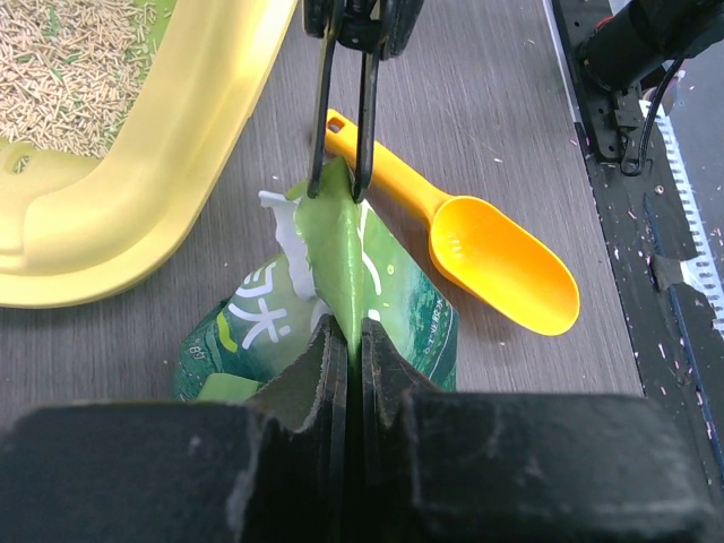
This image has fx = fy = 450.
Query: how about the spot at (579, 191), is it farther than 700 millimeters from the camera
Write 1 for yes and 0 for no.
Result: 0
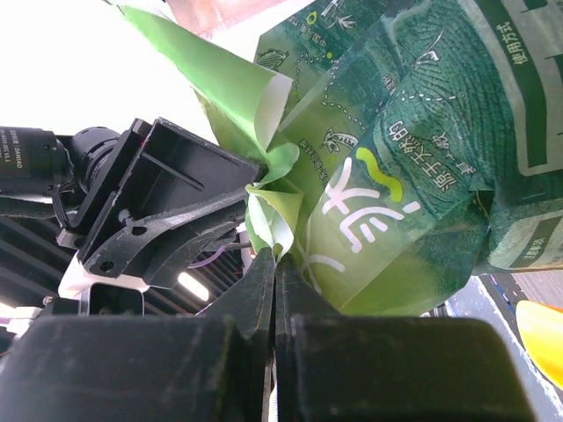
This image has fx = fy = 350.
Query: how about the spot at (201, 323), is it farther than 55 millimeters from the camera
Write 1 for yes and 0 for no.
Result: 0
